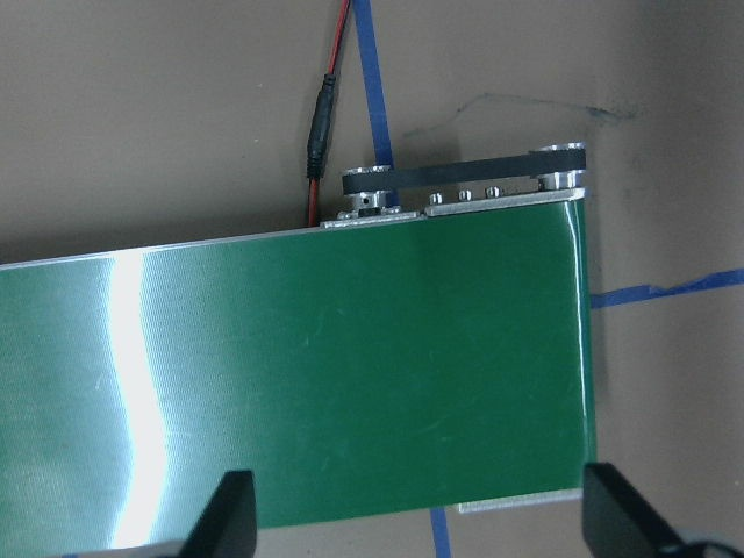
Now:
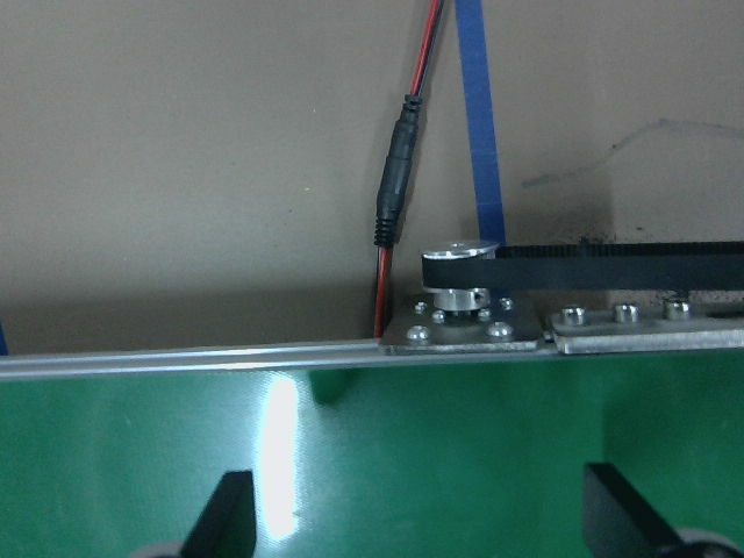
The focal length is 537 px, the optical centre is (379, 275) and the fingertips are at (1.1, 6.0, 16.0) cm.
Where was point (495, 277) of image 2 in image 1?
[390, 181]
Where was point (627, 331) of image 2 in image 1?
[465, 202]
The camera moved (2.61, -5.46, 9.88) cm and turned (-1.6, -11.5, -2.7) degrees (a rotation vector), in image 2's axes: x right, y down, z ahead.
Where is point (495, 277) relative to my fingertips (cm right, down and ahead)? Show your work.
In image 1: (390, 181)
Lens distortion: small
Without the rotation = (390, 181) rotated by (1.6, 11.5, 2.7) degrees = (505, 166)
Shift in y = 166 - 277 = -111 px
Pixels from centre = 166 - 275 = -109 px
Depth = (focal length * move down - pixels from centre * move ahead) / shift = (537 * (-5.46) - (-109) * 9.88) / (-111) = (-2932.02 - (-1076.92)) / (-111) = -1855.1 / (-111) = 16.7 cm
Right of the camera = (x - centre x) * depth / focal length = (495 - 379) * 16.7 / 537 = 3.6 cm
Down from the camera = (y - centre y) * depth / focal length = (277 - 275) * 16.7 / 537 = 0.1 cm
From the fingertips = (right, down, depth) - fingertips = (3.6, 0.1, 16.7) - (1.1, 6.0, 16.0) = (2.5, -5.9, 0.7) cm
If I closed now, would that point be between the fingertips? no
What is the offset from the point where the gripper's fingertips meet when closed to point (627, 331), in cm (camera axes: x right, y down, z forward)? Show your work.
In image 1: (465, 202)
Lens distortion: small
Without the rotation = (465, 202) rotated by (1.6, 11.5, 2.7) degrees = (585, 189)
Shift in y = 189 - 331 = -142 px
Pixels from centre = 189 - 275 = -86 px
Depth = (focal length * move down - pixels from centre * move ahead) / shift = (537 * (-5.46) - (-86) * 9.88) / (-142) = (-2932.02 - (-849.68)) / (-142) = -2082.34 / (-142) = 14.7 cm
Right of the camera = (x - centre x) * depth / focal length = (627 - 379) * 14.7 / 537 = 6.8 cm
Down from the camera = (y - centre y) * depth / focal length = (331 - 275) * 14.7 / 537 = 1.5 cm
From the fingertips = (right, down, depth) - fingertips = (6.8, 1.5, 14.7) - (1.1, 6.0, 16.0) = (5.7, -4.5, -1.3) cm
If I closed now, would that point be between the fingertips? no
